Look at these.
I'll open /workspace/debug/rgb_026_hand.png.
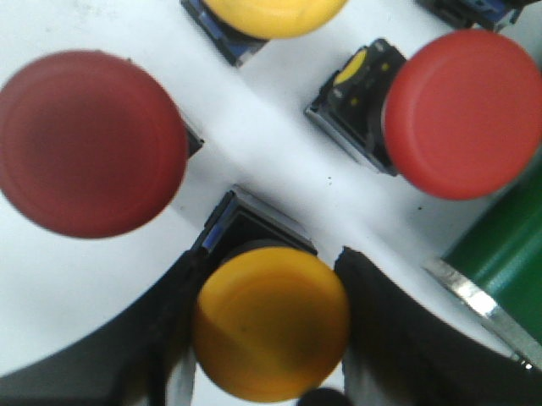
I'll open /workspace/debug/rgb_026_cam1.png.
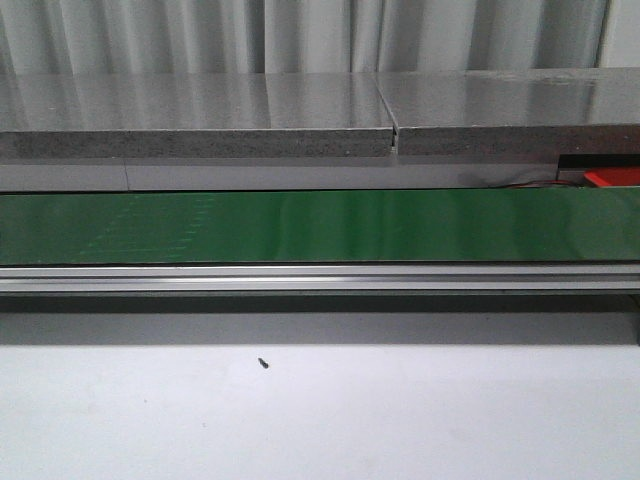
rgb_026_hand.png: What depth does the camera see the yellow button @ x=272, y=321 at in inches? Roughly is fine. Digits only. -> 4
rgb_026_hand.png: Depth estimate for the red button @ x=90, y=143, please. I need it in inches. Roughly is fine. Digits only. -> 3
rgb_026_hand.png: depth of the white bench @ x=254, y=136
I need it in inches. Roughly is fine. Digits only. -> 6
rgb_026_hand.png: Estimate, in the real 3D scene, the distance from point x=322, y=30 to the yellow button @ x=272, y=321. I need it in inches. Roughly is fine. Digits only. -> 4
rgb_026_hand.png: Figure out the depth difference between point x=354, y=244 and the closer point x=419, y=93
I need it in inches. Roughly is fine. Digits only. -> 3
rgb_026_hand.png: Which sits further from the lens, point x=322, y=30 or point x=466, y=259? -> point x=322, y=30
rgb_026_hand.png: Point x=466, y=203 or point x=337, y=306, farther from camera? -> point x=466, y=203
